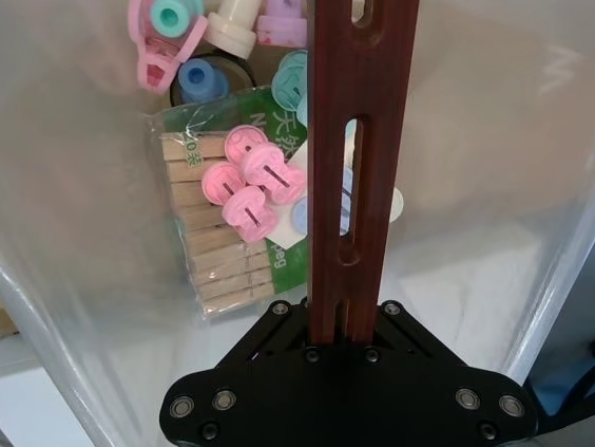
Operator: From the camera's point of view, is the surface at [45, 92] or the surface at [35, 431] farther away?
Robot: surface at [35, 431]
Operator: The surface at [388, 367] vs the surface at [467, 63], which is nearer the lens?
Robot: surface at [388, 367]
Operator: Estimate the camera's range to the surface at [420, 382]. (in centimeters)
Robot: 11.3
